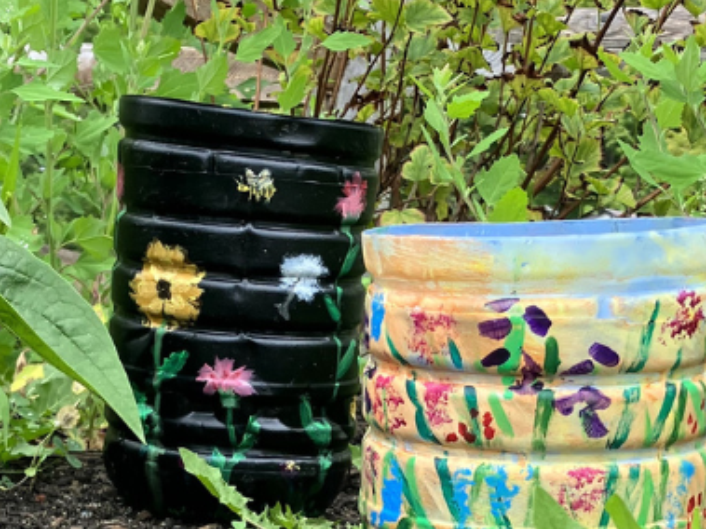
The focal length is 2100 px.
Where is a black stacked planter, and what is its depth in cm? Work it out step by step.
Pixel: (237, 302)
Opposite edges: (218, 515), (244, 112)
Size in the image = √((244 - 218)² + (515 - 112)²) = 404 px
Actual size ≈ 19.4 cm
Distance = focal length · actual size / size in the image = 2100 · 19.4 / 404 = 100.8 cm
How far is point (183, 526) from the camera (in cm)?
101.0
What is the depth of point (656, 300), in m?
0.77
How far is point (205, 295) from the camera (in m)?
1.00
